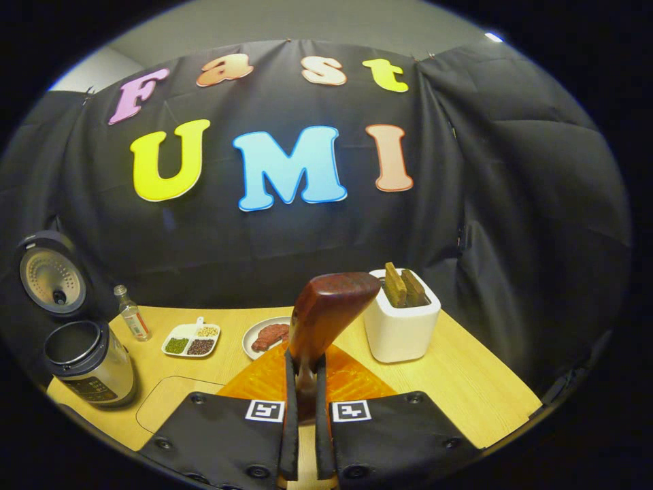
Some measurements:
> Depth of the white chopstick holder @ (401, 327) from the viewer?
About 0.359 meters.
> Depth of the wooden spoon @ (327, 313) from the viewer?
About 0.080 meters.
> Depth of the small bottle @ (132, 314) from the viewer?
About 0.380 meters.
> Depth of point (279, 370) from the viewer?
About 0.093 meters.
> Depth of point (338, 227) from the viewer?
About 0.764 meters.
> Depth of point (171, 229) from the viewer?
About 0.611 meters.
